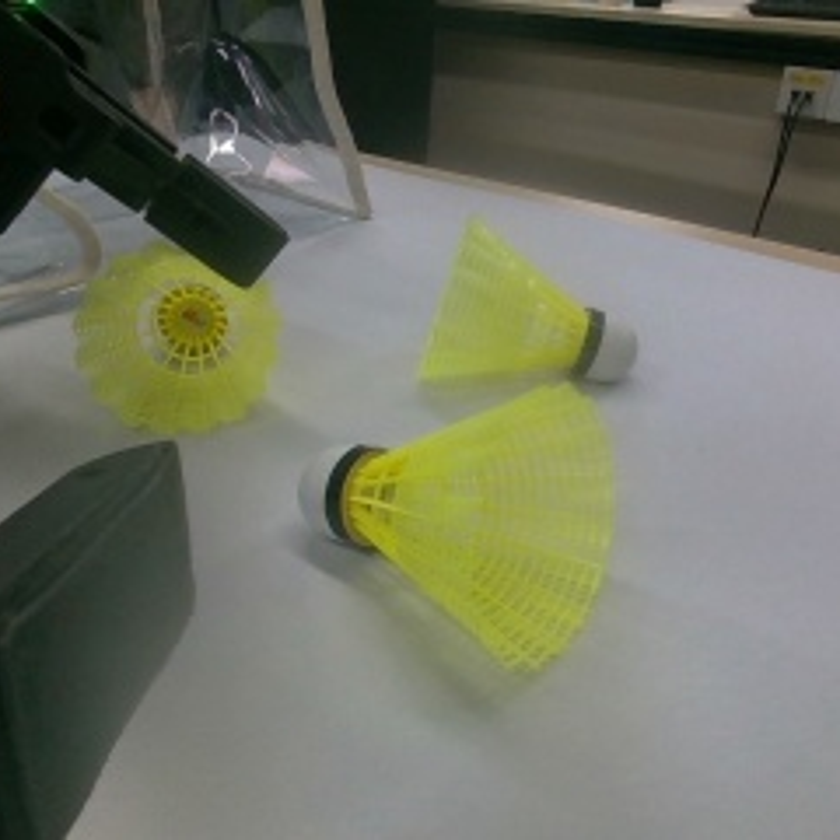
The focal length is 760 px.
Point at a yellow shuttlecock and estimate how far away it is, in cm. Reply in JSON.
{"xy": [502, 568], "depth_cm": 19.7}
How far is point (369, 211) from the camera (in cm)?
47.3
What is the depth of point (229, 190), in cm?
23.2
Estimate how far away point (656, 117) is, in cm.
152.3
